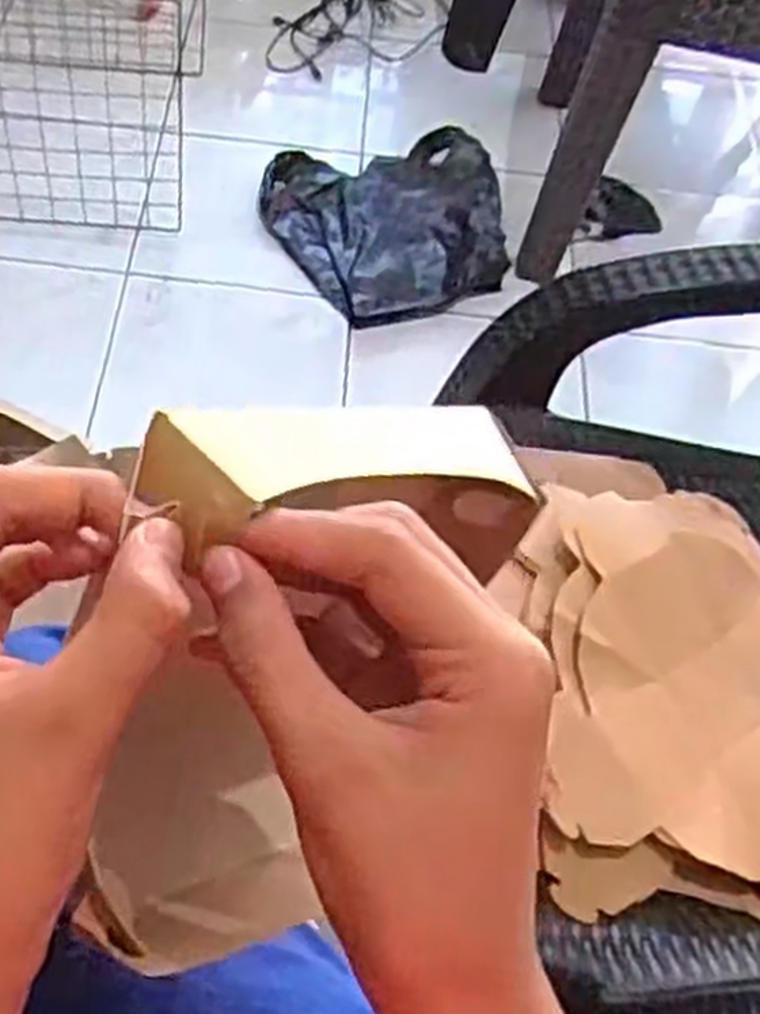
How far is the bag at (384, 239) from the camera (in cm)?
148.0
